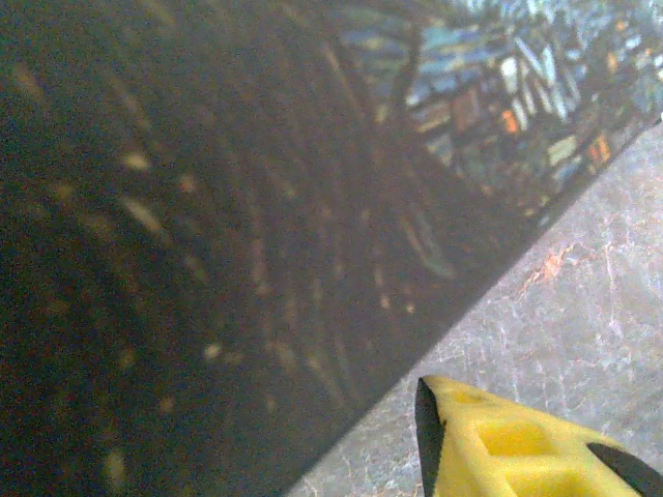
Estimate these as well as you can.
**depth from camera for the point at x=529, y=391
a. 165 mm b. 83 mm**
a.

**The point at x=662, y=165 — depth?
a. 299 mm b. 846 mm c. 178 mm d. 503 mm**
a.

**What's the length of the vector from the point at x=495, y=401 to the point at x=621, y=213?
a. 398 mm b. 226 mm c. 702 mm**
b.

**between the point at x=501, y=439 and the point at x=640, y=255 which is further from camera
a. the point at x=640, y=255 b. the point at x=501, y=439**
a.

**Which has the larger depth value, the point at x=621, y=213 or the point at x=495, y=401?
a. the point at x=495, y=401 b. the point at x=621, y=213**
b.

**the camera and the point at x=337, y=446 more than 200 mm apart?
a. No b. Yes**
a.

